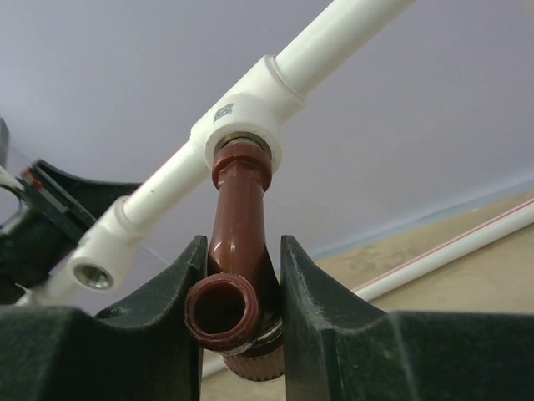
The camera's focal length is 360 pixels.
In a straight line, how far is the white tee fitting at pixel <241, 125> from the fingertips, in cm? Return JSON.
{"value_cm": 5.4}
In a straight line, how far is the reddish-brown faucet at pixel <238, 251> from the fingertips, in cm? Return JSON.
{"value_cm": 3.5}
